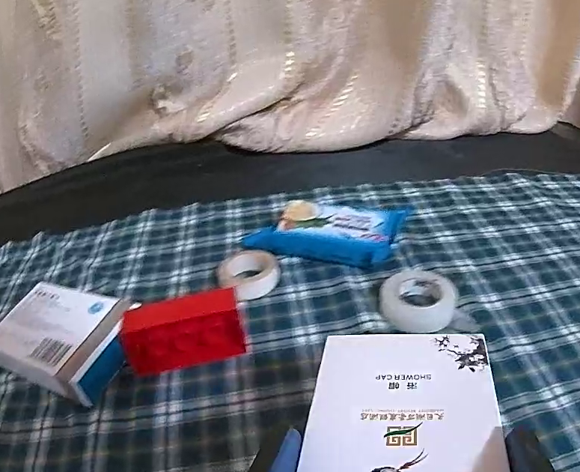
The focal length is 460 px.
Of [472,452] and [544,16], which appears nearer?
[472,452]

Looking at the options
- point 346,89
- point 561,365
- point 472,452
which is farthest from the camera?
point 346,89

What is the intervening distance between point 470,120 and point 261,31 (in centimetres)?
26.1

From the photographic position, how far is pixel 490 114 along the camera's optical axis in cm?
50.9

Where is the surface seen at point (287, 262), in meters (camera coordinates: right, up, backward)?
(-0.002, -0.018, -0.314)

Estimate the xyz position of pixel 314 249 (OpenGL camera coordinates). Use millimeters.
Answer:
(16, -9, -305)

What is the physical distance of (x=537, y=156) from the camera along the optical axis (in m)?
0.473

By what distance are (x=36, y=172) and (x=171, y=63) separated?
0.205m

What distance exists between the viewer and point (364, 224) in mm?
309

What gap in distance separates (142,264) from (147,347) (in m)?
0.114

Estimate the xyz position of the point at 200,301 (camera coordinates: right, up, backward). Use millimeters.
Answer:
(-47, -32, -235)

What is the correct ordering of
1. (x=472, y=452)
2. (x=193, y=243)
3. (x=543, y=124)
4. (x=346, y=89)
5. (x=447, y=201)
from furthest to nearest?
(x=543, y=124), (x=346, y=89), (x=447, y=201), (x=193, y=243), (x=472, y=452)

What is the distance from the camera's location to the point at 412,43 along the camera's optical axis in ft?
1.409

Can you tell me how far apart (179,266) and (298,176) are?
0.530 ft

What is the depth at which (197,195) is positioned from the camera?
41.9cm

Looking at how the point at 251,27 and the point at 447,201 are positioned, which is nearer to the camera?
the point at 447,201

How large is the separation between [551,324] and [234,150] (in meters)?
0.374

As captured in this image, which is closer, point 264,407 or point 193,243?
point 264,407

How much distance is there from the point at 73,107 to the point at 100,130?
0.143ft

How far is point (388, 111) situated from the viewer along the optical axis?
0.458 meters

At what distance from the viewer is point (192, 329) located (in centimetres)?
22.9

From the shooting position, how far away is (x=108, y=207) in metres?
0.420

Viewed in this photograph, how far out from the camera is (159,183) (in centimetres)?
44.8
